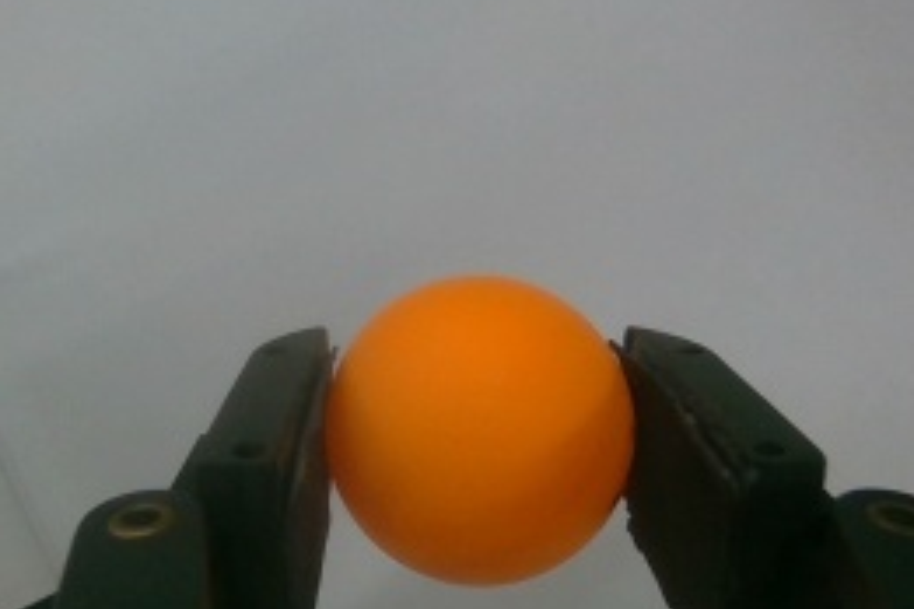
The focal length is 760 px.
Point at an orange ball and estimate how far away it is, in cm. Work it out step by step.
Position in the image: (478, 407)
Endpoints: (327, 430), (632, 430)
Apparent span = 632 - 327 = 305 px
Real span ≈ 3.6 cm
Depth = focal length × real span / apparent span = 760 × 3.6 / 305 = 9.0 cm
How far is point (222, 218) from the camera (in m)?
0.233
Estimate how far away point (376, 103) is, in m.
0.255
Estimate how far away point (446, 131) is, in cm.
25.2
